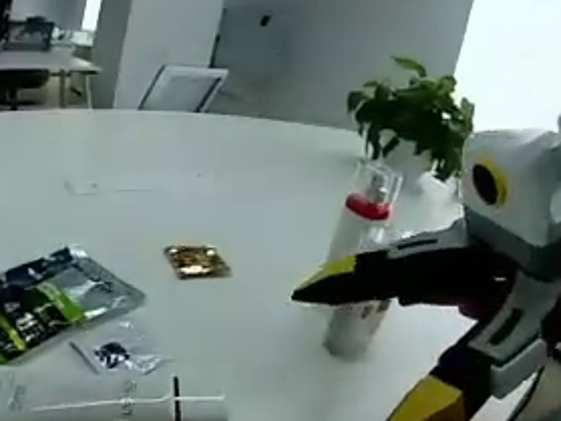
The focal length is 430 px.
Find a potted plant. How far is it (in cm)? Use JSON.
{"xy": [411, 117], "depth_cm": 97.9}
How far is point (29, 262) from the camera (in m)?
0.403
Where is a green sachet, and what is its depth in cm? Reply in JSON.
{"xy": [43, 301], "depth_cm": 35.7}
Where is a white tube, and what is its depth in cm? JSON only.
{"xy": [93, 411], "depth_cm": 25.1}
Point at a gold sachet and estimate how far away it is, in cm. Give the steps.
Position in the image: (196, 262)
Endpoints: (169, 262), (226, 262)
Apparent size = 226 - 169 = 57 px
Physical size: about 6.6 cm
Depth = focal length * physical size / apparent size = 430 * 6.6 / 57 = 49.8 cm
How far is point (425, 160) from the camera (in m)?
1.068
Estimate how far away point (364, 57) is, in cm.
271.9
